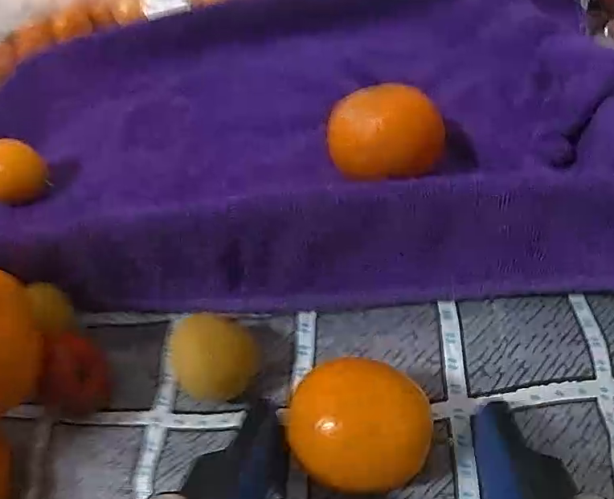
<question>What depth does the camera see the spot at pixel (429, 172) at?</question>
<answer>approx. 6.6 inches</answer>
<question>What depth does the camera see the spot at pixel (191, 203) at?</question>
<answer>approx. 5.3 inches</answer>
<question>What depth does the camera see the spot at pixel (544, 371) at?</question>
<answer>approx. 4.7 inches</answer>
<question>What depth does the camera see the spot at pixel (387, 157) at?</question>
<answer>approx. 6.3 inches</answer>
